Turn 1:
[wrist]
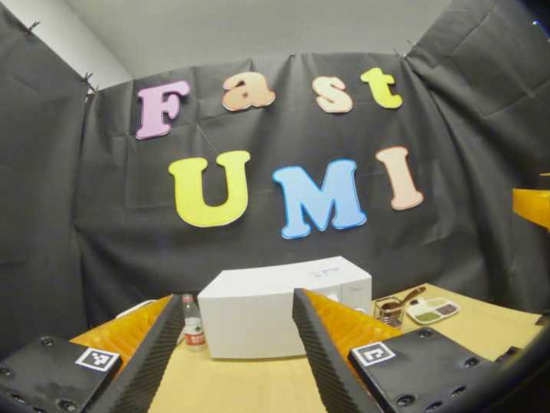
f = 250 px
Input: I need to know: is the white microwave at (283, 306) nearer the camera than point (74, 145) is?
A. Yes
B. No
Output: A. Yes
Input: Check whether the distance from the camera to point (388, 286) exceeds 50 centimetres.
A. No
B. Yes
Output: B. Yes
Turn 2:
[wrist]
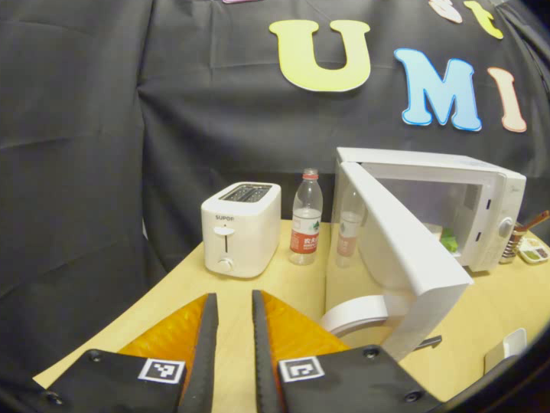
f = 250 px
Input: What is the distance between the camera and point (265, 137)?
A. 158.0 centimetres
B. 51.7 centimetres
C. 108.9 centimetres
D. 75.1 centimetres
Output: D. 75.1 centimetres
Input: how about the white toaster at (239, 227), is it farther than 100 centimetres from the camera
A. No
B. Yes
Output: A. No
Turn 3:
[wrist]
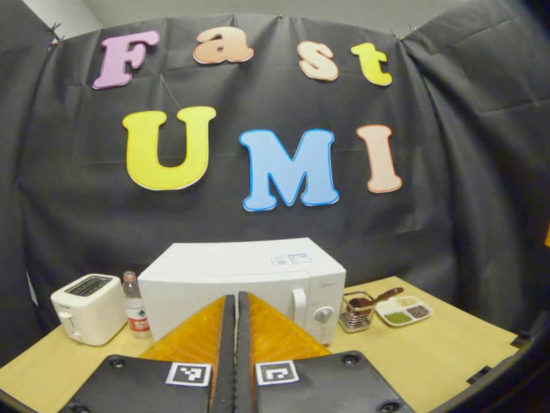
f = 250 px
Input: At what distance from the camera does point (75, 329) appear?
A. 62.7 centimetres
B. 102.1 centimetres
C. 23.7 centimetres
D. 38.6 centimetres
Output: D. 38.6 centimetres
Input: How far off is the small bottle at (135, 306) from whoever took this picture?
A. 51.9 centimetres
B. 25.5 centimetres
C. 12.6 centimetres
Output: A. 51.9 centimetres
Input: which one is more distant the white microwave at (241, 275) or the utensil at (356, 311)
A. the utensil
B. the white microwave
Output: A. the utensil
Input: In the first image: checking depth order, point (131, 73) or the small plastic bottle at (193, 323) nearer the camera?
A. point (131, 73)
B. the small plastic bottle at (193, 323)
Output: B. the small plastic bottle at (193, 323)
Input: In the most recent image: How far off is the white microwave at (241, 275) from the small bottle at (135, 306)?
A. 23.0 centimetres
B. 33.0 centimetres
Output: B. 33.0 centimetres
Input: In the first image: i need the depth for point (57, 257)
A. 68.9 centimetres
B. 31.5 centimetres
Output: A. 68.9 centimetres
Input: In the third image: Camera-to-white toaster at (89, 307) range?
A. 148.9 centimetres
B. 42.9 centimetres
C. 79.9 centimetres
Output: B. 42.9 centimetres
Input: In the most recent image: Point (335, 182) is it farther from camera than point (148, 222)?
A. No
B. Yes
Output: B. Yes
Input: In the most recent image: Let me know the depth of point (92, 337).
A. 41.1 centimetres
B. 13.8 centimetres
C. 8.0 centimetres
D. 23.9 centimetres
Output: A. 41.1 centimetres
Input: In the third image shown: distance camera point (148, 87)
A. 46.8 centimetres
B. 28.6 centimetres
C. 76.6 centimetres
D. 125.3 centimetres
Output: C. 76.6 centimetres
